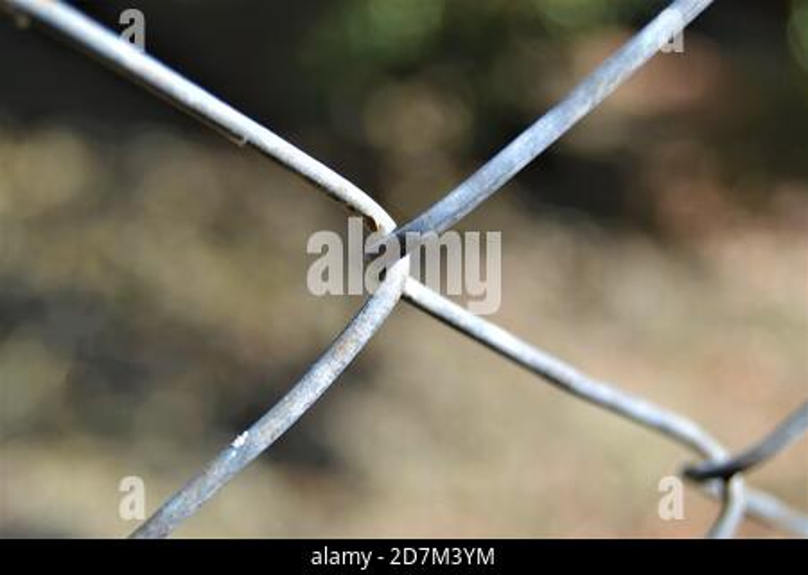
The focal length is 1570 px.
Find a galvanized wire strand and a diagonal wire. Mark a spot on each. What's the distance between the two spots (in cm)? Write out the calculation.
Galvanized wire strand: pixel (584, 390), depth ~ 21.0 cm
Diagonal wire: pixel (279, 410), depth ~ 16.7 cm
Offset in the image plane ~ 3.7 cm
Depth offset = 21.0 - 16.7 = 4.3 cm
Straight-line distance = sqrt(offset in the image plane**2 + depth offset**2) = sqrt(3.7**2 + 4.3**2) = 5.7 cm
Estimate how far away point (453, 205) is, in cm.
17.3
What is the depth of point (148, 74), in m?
0.147
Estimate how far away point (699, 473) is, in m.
0.232
